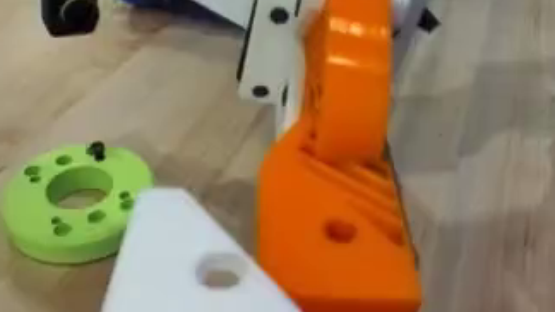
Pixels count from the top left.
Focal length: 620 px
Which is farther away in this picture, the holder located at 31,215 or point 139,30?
Point 139,30
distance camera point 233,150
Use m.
0.446 m
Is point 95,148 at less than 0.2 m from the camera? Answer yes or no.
No
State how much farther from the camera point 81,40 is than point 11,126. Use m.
0.101 m
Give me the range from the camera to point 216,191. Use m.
0.412 m
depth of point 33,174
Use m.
0.395 m
